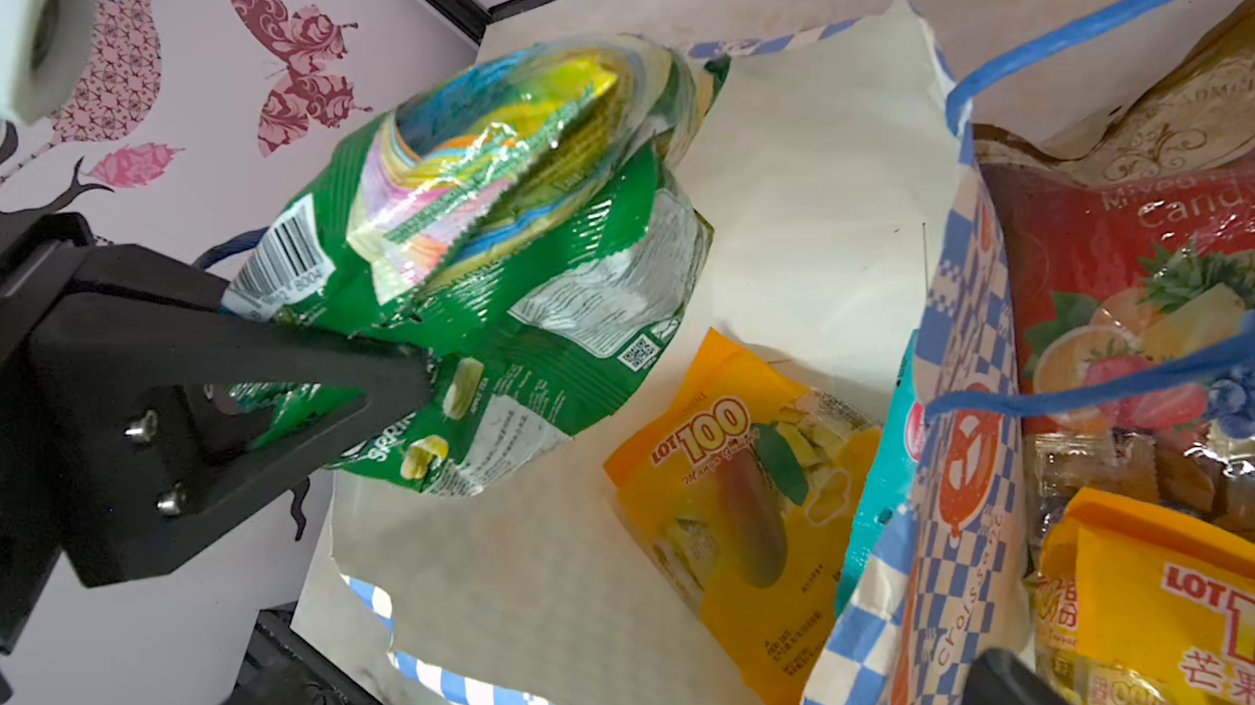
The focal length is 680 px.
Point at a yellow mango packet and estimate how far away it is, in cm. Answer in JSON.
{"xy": [738, 480], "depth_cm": 39.5}
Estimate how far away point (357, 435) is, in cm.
18.1
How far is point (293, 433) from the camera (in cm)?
18.0
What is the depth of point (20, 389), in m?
0.135
